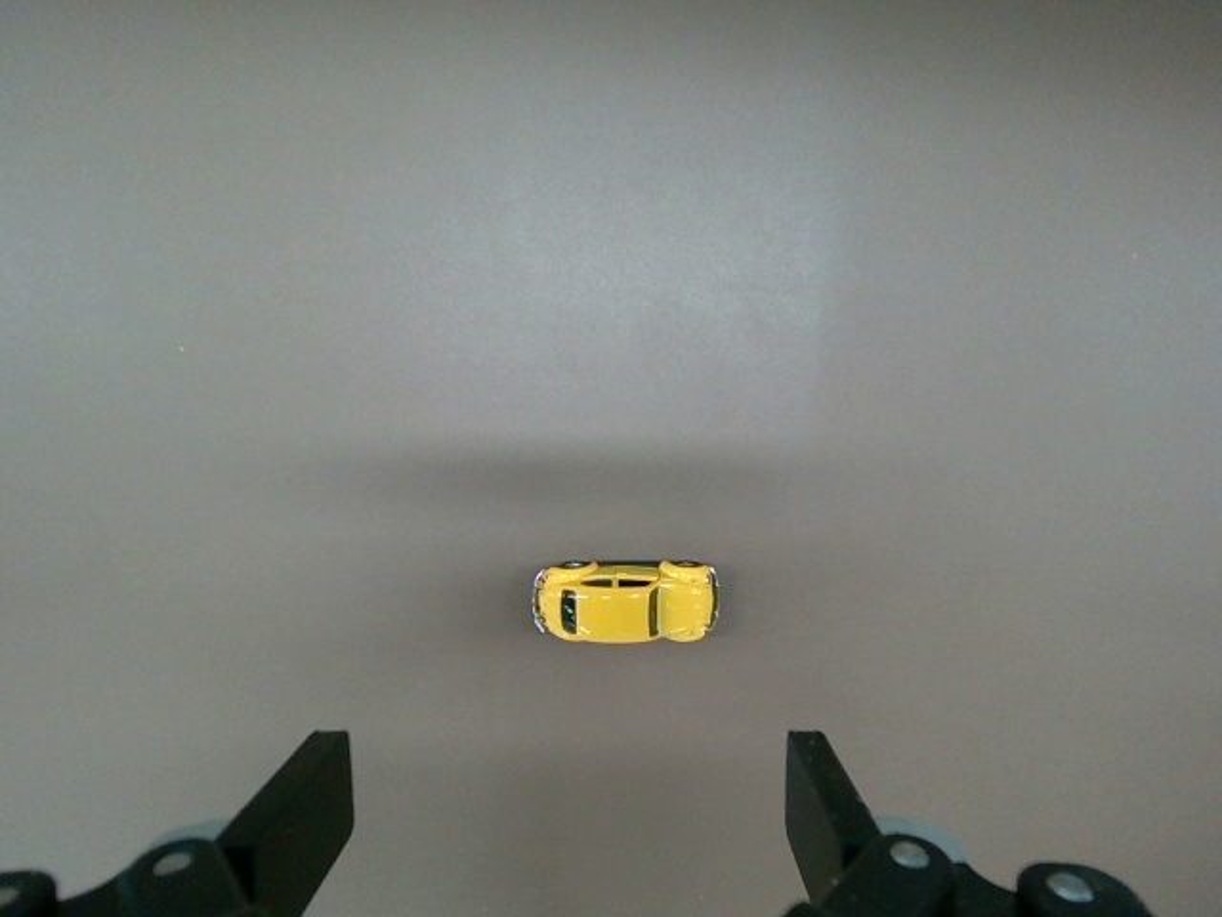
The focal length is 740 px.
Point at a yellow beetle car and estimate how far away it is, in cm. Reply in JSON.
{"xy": [627, 602], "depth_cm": 43.0}
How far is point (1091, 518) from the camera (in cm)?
45.8
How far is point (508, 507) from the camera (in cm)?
45.7
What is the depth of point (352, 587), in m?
0.463
